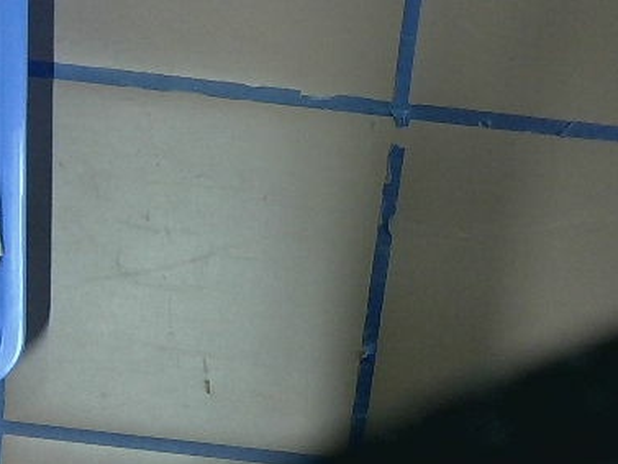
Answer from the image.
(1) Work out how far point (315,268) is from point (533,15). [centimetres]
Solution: About 20.4 centimeters
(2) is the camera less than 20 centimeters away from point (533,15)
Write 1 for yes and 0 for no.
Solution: 0
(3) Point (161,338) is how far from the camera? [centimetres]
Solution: About 49.3 centimeters
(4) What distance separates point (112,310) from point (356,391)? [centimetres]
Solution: About 16.8 centimeters
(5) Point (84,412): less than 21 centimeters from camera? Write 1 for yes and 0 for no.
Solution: 0
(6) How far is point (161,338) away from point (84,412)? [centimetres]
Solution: About 7.3 centimeters
